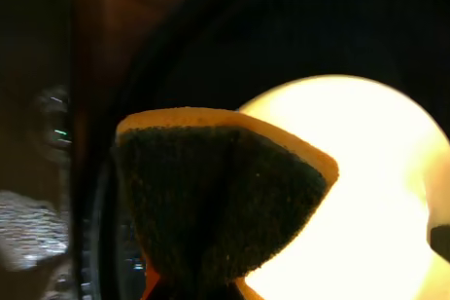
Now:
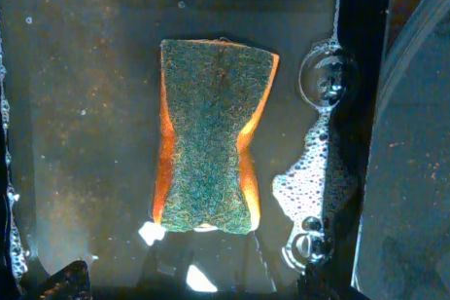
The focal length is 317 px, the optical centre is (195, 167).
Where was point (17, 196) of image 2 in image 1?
out of view
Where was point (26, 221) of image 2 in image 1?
out of view
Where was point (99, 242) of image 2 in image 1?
out of view
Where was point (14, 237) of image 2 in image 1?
out of view
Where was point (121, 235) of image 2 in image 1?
out of view
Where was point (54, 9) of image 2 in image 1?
out of view
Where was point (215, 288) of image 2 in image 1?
out of view
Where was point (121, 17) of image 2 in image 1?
out of view
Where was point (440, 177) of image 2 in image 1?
hidden
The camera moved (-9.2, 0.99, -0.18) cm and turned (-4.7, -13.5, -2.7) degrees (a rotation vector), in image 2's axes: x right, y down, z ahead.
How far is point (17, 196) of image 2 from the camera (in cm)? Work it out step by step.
Same point in image 1: out of view, so can't triangulate
Depth by eye ≈ 17.8 cm
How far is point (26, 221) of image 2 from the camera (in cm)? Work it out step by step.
Same point in image 1: out of view, so can't triangulate
Depth by eye ≈ 18.0 cm
